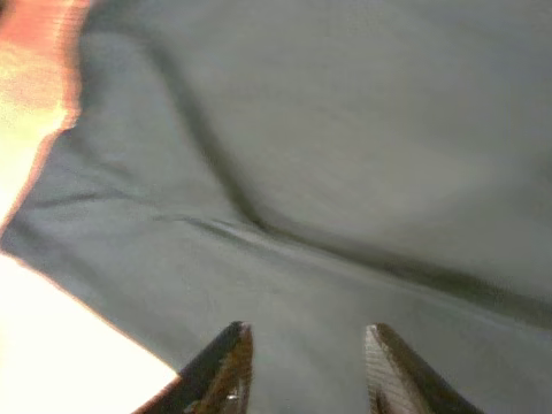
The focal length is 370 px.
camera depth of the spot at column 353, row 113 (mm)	221
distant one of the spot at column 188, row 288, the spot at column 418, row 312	spot at column 188, row 288
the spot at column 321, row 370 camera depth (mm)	226
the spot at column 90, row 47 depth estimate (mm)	333
